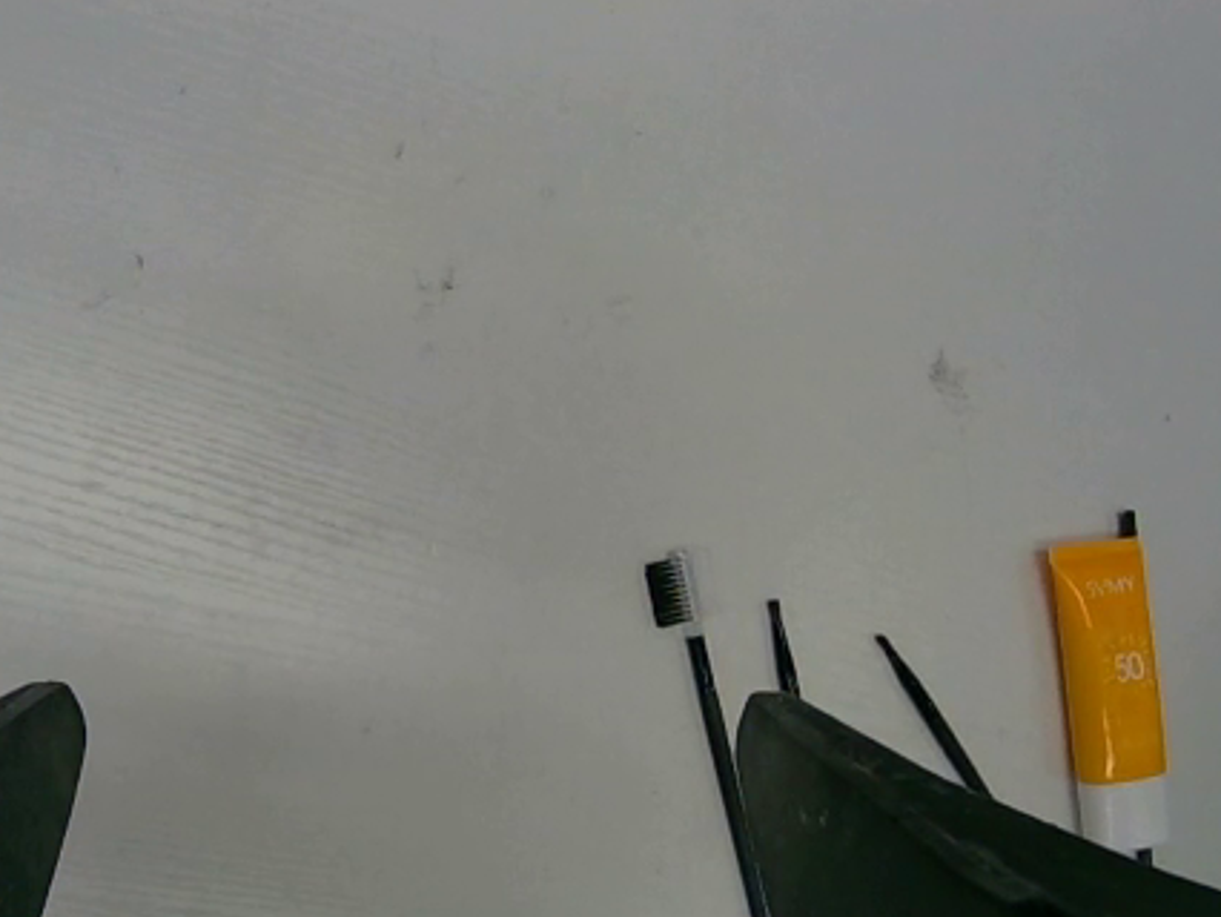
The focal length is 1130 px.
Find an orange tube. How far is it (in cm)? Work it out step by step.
Position in the image: (1110, 689)
Endpoints: (1062, 696), (1159, 684)
Apparent span = √((1159 - 1062)² + (696 - 684)²) = 98 px
Real span ≈ 3.6 cm
Distance from the camera = focal length · real span / apparent span = 1130 · 3.6 / 98 = 41.5 cm
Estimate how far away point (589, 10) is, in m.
0.370
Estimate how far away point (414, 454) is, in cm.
35.2
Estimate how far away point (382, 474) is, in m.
0.349
